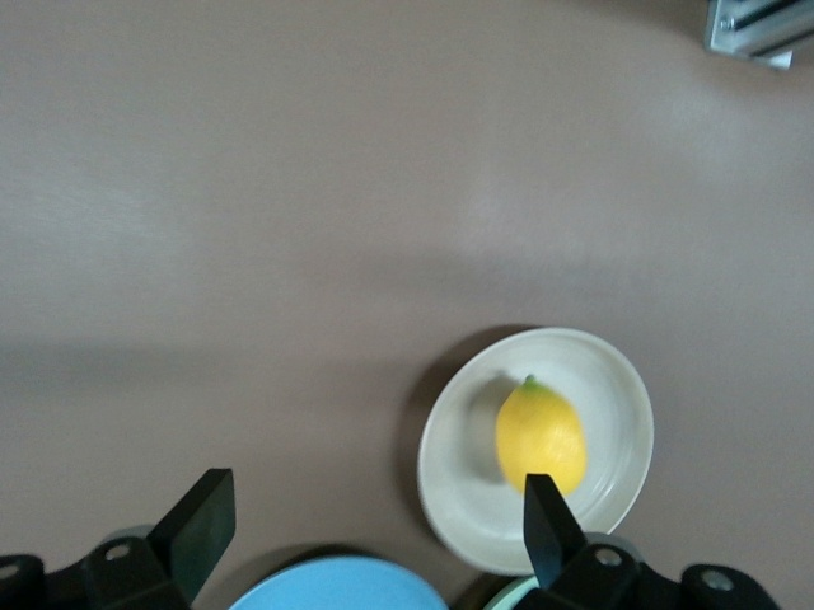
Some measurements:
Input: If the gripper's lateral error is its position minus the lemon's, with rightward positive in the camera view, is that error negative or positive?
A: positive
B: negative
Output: B
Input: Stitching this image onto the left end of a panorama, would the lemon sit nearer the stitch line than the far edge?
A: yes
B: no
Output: A
